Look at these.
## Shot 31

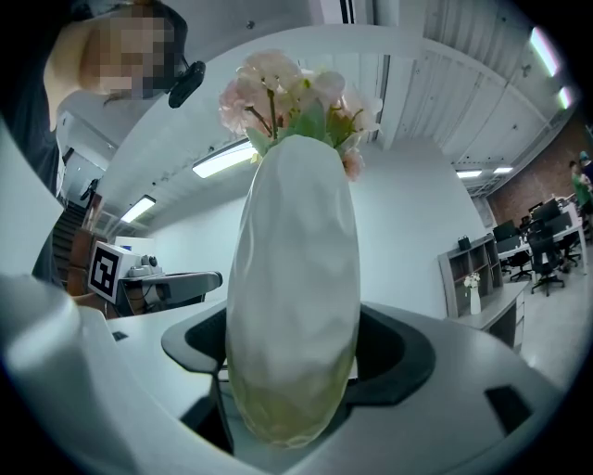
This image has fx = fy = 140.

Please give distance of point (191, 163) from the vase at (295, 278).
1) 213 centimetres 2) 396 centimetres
1
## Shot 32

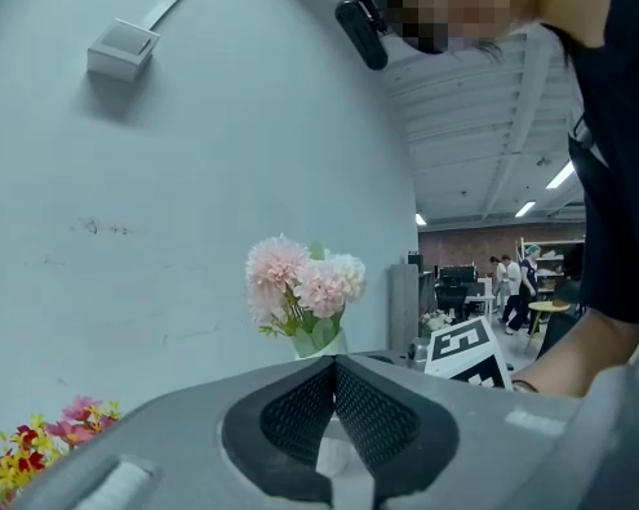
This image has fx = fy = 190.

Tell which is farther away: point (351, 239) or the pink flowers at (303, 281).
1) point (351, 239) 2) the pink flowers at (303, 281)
1
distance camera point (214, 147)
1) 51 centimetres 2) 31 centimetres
2
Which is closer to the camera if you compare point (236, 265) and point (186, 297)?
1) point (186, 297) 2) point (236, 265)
1
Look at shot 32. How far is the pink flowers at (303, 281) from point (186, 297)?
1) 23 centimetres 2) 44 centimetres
1
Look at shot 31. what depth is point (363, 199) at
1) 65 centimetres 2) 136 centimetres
2
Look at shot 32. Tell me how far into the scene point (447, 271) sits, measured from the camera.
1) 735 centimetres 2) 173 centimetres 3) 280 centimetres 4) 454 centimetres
3
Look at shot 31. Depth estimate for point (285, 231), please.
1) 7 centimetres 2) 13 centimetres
1
